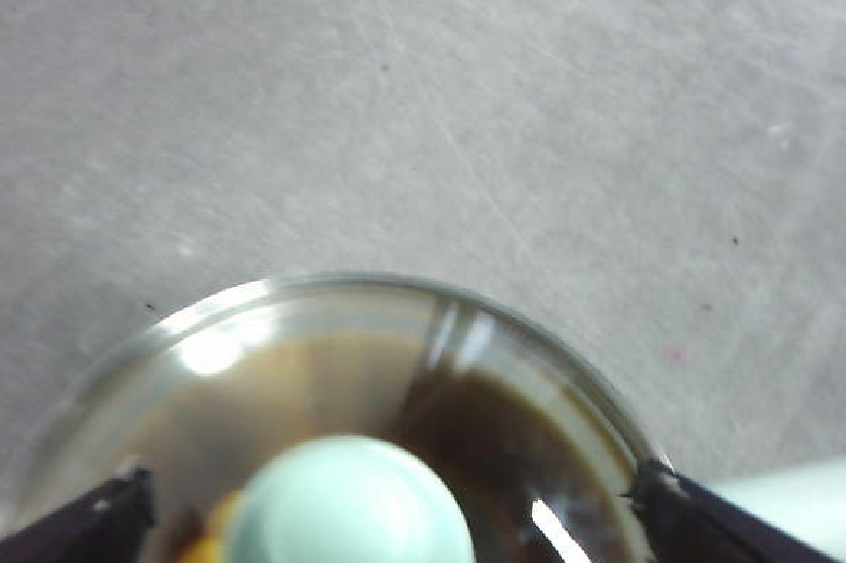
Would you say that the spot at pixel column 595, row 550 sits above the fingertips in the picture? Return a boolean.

False.

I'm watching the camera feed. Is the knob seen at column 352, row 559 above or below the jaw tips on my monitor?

In the frame, the knob seen at column 352, row 559 is below the jaw tips.

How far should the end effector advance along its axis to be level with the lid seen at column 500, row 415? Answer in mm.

The forward offset of the lid seen at column 500, row 415 from the gripper's fingertips along the gripper's pointing direction is 41 millimetres.

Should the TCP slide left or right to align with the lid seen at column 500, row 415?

Measured against the claw, the lid seen at column 500, row 415 lies right.

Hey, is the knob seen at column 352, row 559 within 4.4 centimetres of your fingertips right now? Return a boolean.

True

